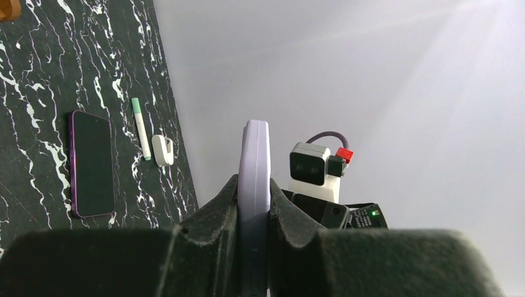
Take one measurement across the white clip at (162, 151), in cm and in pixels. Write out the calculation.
True span ≈ 6.4 cm
Endpoints: (162, 136), (163, 166)
Span in the image = sqrt((163 - 162)^2 + (166 - 136)^2) = 30 px
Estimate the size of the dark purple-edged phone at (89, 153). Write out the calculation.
True span ≈ 14.4 cm
Endpoints: (88, 114), (93, 215)
Span in the image = sqrt((93 - 88)^2 + (215 - 114)^2) = 101 px
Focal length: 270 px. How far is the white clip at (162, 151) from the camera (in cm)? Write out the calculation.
Distance = focal length * true span / span in the image = 270 * 6.4 / 30 = 57.6 cm
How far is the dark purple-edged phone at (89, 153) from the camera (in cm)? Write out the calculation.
Distance = focal length * true span / span in the image = 270 * 14.4 / 101 = 38.5 cm
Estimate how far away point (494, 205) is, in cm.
67.6
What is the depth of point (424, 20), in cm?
64.1
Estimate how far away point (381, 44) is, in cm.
66.6
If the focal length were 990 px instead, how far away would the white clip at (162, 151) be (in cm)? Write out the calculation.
Distance = focal length * true span / span in the image = 990 * 6.4 / 30 = 211.2 cm
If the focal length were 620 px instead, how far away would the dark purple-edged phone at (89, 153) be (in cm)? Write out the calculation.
Distance = focal length * true span / span in the image = 620 * 14.4 / 101 = 88.4 cm
